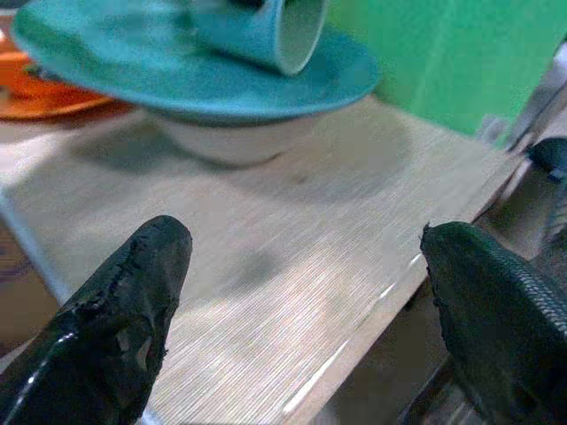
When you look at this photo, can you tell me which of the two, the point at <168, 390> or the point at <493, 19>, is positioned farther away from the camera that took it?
The point at <493, 19> lies farther out.
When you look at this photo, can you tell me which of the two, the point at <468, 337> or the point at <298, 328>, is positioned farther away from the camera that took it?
The point at <298, 328> lies farther out.
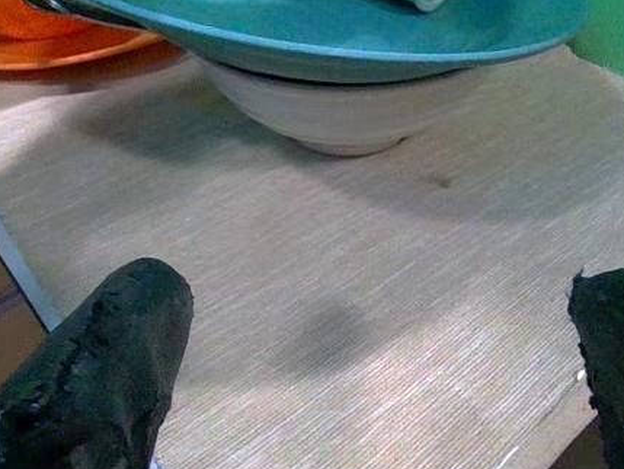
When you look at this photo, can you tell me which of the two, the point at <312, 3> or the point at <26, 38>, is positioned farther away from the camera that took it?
The point at <26, 38> lies farther out.
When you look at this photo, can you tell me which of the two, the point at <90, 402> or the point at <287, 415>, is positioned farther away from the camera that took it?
The point at <287, 415> lies farther out.
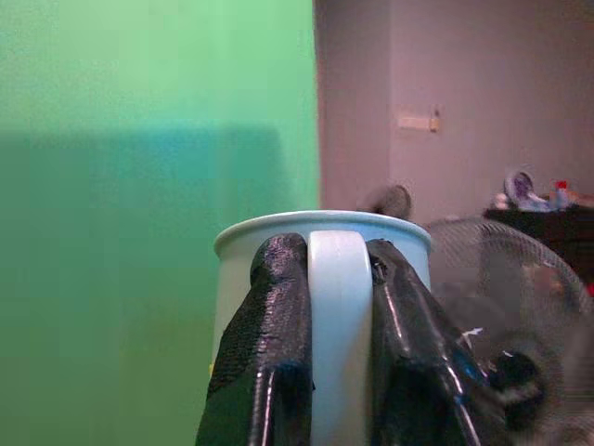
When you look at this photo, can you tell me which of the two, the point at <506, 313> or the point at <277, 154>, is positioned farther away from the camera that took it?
The point at <506, 313> lies farther out.
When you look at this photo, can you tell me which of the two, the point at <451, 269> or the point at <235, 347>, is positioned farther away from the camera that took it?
The point at <451, 269> lies farther out.
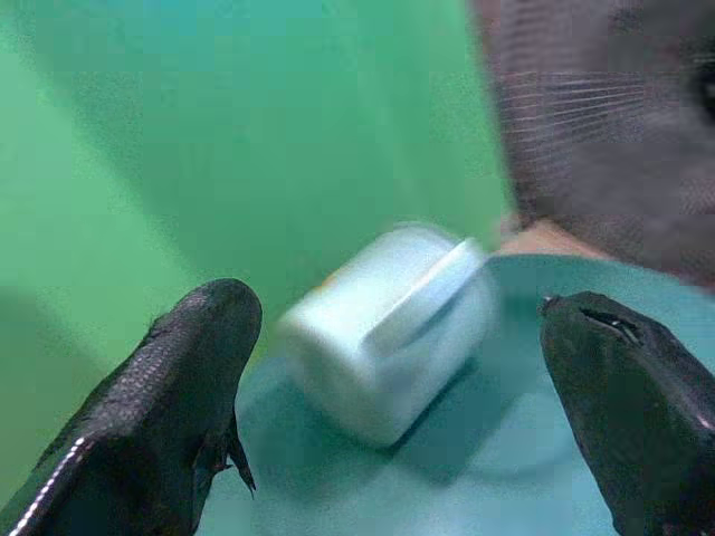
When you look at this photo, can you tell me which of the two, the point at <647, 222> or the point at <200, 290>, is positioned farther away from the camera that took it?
The point at <647, 222> lies farther out.
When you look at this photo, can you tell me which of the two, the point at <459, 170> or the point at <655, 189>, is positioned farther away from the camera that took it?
The point at <655, 189> lies farther out.
